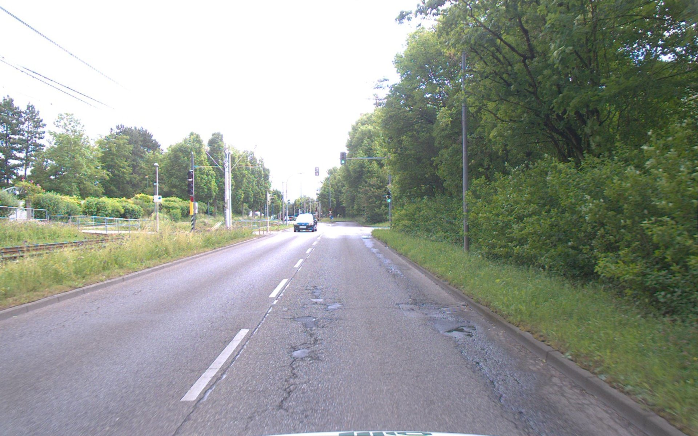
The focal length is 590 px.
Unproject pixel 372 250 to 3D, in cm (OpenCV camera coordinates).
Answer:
(77, 148, 2492)

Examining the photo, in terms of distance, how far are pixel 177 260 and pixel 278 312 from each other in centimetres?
950

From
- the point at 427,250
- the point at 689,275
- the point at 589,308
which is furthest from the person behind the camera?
the point at 427,250

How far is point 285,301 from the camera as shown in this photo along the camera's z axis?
34.5ft

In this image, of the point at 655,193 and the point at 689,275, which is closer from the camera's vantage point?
the point at 689,275

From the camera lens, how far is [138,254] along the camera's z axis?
15953 millimetres

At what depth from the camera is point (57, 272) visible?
11530mm

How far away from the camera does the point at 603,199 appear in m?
8.82

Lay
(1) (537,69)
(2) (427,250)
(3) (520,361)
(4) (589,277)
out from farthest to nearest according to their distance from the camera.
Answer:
(2) (427,250)
(1) (537,69)
(4) (589,277)
(3) (520,361)

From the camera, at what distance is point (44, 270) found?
11.1 m

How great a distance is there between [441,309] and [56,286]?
717cm

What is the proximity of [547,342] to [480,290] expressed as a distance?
3.42 m

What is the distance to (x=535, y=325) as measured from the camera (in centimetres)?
729

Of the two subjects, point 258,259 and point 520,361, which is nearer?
point 520,361

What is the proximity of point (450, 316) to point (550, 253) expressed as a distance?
275 cm

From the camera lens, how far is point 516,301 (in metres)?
8.40

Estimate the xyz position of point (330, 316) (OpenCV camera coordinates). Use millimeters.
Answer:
(-367, 1486, 8977)

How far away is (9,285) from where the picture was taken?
10.0 metres

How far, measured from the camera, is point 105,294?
11225mm

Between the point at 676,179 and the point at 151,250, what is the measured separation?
1421 cm

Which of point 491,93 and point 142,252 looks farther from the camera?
point 142,252

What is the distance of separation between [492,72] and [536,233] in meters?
4.36

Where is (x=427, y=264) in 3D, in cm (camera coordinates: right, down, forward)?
(194, 127, 1561)
